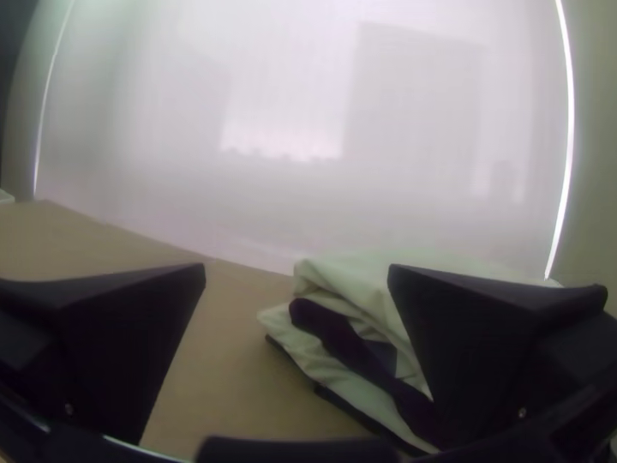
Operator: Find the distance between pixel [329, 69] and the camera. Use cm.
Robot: 60.8 centimetres.
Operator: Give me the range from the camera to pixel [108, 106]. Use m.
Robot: 0.715 metres.
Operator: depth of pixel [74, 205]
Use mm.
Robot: 804 millimetres.
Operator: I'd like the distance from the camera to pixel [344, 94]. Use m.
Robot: 0.615 metres.
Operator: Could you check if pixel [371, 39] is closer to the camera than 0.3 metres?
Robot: Nope.
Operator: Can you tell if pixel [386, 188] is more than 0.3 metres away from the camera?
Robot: Yep.
